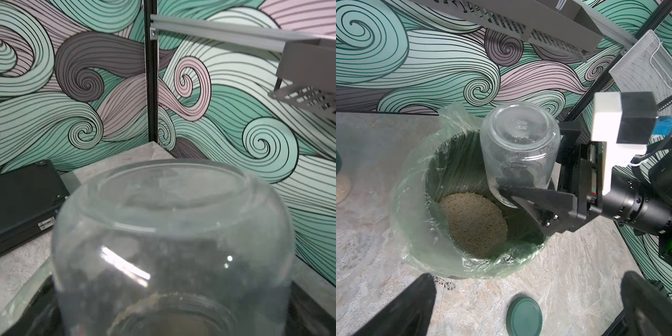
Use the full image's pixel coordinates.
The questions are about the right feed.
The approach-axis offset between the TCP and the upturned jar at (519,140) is 11 cm.
